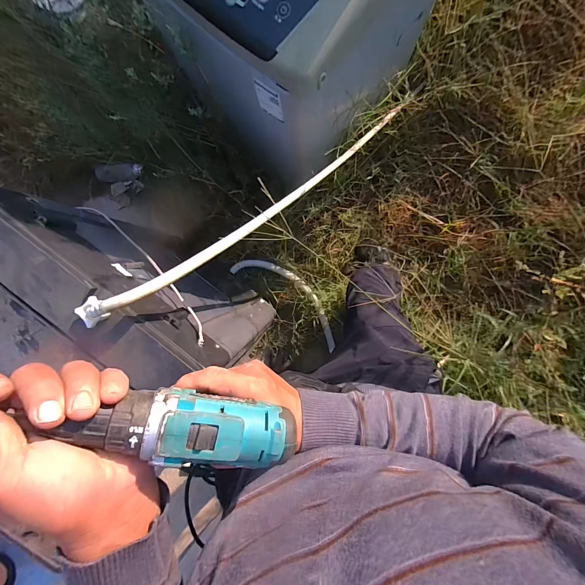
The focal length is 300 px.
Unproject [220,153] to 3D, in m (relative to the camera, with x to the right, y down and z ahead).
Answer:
(-0.231, -0.445, 0.954)

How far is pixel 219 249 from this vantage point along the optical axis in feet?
1.740

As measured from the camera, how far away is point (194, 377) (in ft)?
0.895

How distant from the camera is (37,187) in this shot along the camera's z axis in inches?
54.60

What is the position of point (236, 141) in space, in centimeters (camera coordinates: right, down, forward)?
(-17.3, -46.6, 92.1)

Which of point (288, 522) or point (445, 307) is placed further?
point (445, 307)

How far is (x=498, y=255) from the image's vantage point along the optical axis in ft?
3.685

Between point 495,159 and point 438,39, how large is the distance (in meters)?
0.474

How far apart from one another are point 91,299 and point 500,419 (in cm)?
55.2

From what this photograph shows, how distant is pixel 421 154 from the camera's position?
1.234 metres

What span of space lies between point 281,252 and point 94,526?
1.143 m

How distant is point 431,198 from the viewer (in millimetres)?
1273

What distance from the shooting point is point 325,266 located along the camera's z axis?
1.341 meters

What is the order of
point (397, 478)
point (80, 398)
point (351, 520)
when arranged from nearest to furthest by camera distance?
point (80, 398)
point (351, 520)
point (397, 478)

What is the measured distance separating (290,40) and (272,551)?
0.683 m

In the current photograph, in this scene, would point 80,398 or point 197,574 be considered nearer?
point 80,398

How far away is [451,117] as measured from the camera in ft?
3.927

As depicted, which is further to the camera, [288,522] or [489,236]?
[489,236]

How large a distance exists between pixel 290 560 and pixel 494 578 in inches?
5.02

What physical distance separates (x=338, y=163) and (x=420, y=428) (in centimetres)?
77.0

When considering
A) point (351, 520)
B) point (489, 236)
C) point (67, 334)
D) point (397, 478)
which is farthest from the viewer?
point (489, 236)

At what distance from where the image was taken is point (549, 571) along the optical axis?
16.3 cm

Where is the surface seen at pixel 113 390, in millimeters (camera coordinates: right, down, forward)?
(-126, 69, 209)
